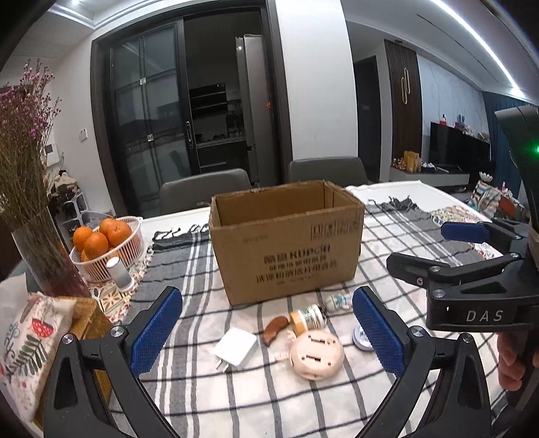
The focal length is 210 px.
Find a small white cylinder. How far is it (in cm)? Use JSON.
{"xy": [117, 270], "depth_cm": 35.7}
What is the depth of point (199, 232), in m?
0.580
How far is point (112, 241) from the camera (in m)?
0.409
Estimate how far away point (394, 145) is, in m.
2.325
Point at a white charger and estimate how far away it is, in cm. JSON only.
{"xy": [236, 344], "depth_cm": 24.9}
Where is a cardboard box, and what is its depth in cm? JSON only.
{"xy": [281, 241], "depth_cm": 28.4}
